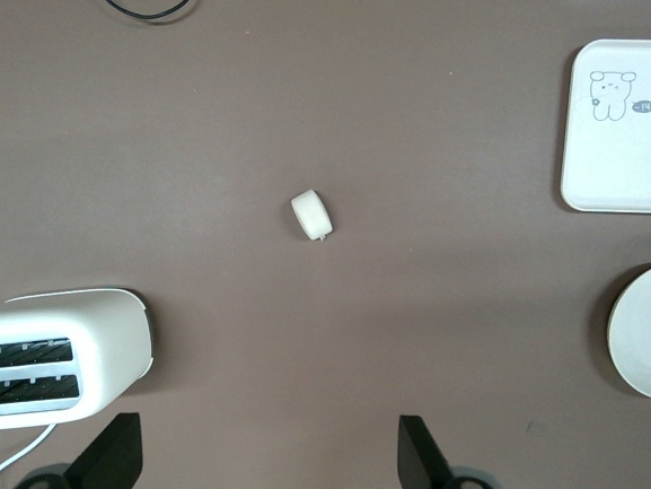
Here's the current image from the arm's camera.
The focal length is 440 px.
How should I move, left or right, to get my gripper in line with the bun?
Right.

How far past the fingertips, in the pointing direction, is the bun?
408 millimetres.

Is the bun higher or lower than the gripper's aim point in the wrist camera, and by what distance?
Up: 103 millimetres.

